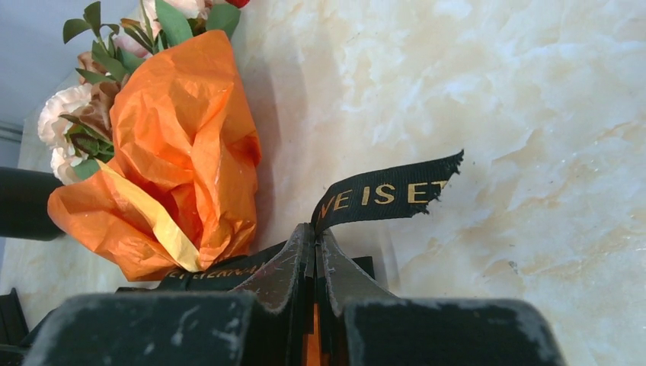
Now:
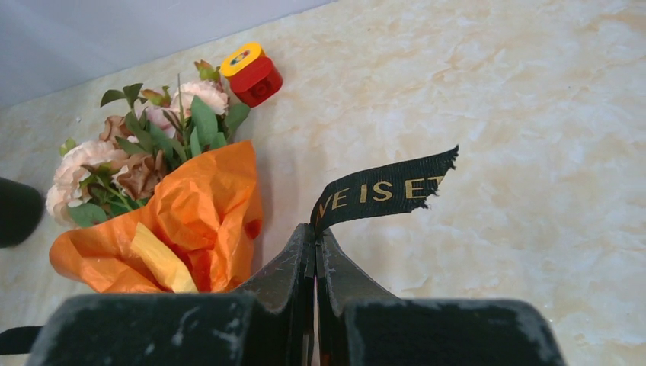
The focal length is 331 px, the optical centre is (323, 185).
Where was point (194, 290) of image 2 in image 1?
[181, 237]
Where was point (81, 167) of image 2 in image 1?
[60, 117]
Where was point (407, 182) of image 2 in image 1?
moved
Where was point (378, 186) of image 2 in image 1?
moved
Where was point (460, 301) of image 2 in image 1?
on the gripper
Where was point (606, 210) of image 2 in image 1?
out of view
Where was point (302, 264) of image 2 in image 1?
on the gripper
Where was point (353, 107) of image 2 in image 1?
out of view
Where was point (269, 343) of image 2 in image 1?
on the gripper
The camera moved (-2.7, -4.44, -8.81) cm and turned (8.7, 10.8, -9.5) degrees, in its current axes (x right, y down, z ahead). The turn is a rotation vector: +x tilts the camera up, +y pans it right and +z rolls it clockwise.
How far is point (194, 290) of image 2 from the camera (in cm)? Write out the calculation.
Same point in image 1: (181, 237)
Lens distortion: small
Corrected for the turn = (181, 237) rotated by (-8.7, -10.8, 9.5) degrees = (81, 265)
Disparity in x = 81 − 194 = -113 px
Pixels from centre = 81 − 323 = -242 px
Depth = (focal length × move right − pixels from centre × move ahead) / disparity = (331 × (-2.7) − (-242) × (-8.81)) / (-113) = (-893.7 − 2132.02) / (-113) = -3025.72 / (-113) = 26.8 cm
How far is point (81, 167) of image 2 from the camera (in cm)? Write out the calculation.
Same point in image 1: (60, 117)
Lens distortion: small
Corrected for the turn = (60, 117) rotated by (-8.7, -10.8, 9.5) degrees = (-35, 106)
Disparity in x = -35 − 81 = -116 px
Pixels from centre = -35 − 323 = -358 px
Depth = (focal length × move right − pixels from centre × move ahead) / disparity = (331 × (-2.7) − (-358) × (-8.81)) / (-116) = (-893.7 − 3153.98) / (-116) = -4047.68 / (-116) = 34.9 cm
